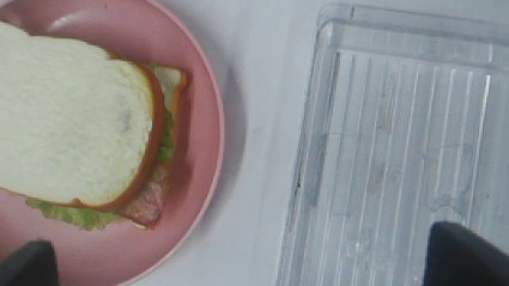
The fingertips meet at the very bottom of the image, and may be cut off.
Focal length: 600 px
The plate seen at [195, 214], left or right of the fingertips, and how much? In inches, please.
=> Left 0.7 inches
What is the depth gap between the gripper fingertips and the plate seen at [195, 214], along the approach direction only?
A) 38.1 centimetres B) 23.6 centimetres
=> B) 23.6 centimetres
